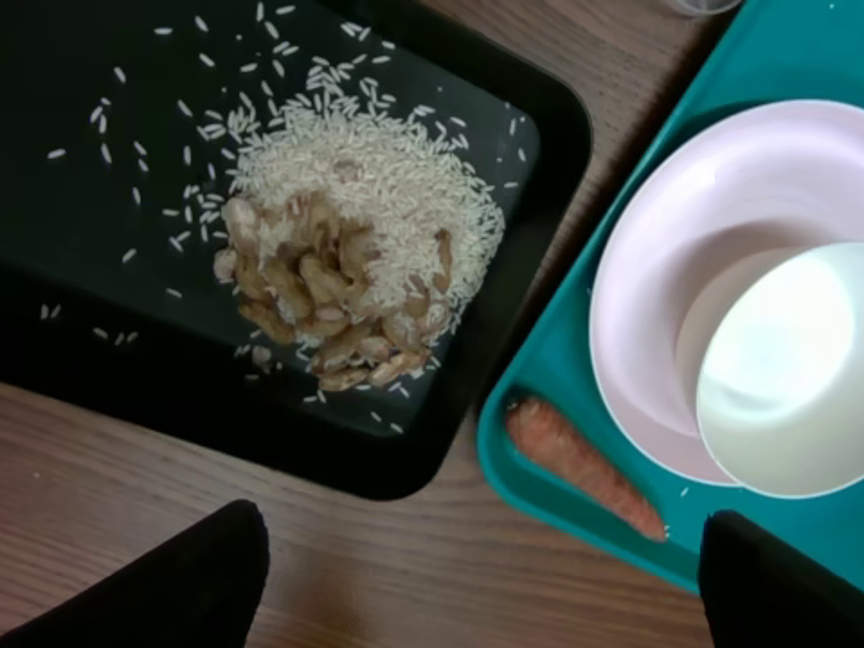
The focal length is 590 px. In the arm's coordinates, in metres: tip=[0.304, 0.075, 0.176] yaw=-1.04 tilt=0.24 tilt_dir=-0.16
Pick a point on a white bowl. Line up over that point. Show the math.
White bowl: at (827, 359)
Where the gripper would land: (424, 302)
Error right in the image: about 0.202 m
Error up in the image: about -0.035 m
Image right, in the arm's axes = (cos(yaw), sin(yaw)) = (cos(-1.04), sin(-1.04)) = (0.506, -0.862)
Image up, in the arm's axes = (-sin(yaw), cos(yaw)) = (0.862, 0.506)
Move = error right * image right + error up * image up = 0.202 * (0.506, -0.862) + (-0.035) * (0.862, 0.506) = (0.072, -0.192) m
Goal = tip + move = (0.304, 0.075) + (0.072, -0.192) = (0.376, -0.117) m
Length of the move = sqrt(0.072^2 + (-0.192)^2) = 0.205 m
Lined up to begin with (within 0.02 m)? 0.205 >= 0.02, so no
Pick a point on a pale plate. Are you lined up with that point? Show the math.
Pale plate: at (801, 173)
Where the gripper would land: (424, 302)
Error right in the image: about 0.174 m
Error up in the image: about 0.056 m
Image right, in the arm's axes = (cos(yaw), sin(yaw)) = (cos(-1.04), sin(-1.04)) = (0.506, -0.862)
Image up, in the arm's axes = (-sin(yaw), cos(yaw)) = (0.862, 0.506)
Move = error right * image right + error up * image up = 0.174 * (0.506, -0.862) + 0.056 * (0.862, 0.506) = (0.136, -0.122) m
Goal = tip + move = (0.304, 0.075) + (0.136, -0.122) = (0.440, -0.047) m
Length of the move = sqrt(0.136^2 + (-0.122)^2) = 0.183 m
Lined up (within 0.02 m)? 0.183 >= 0.02, so no
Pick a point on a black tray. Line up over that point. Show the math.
Black tray: at (26, 225)
Where the gripper would land: (424, 302)
Error right in the image: about -0.160 m
Error up in the image: about 0.034 m
Image right, in the arm's axes = (cos(yaw), sin(yaw)) = (cos(-1.04), sin(-1.04)) = (0.506, -0.862)
Image up, in the arm's axes = (-sin(yaw), cos(yaw)) = (0.862, 0.506)
Move = error right * image right + error up * image up = -0.160 * (0.506, -0.862) + 0.034 * (0.862, 0.506) = (-0.052, 0.155) m
Goal = tip + move = (0.304, 0.075) + (-0.052, 0.155) = (0.252, 0.230) m
Length of the move = sqrt((-0.052)^2 + 0.155^2) = 0.163 m
Lined up to begin with (within 0.02 m)? 0.163 >= 0.02, so no
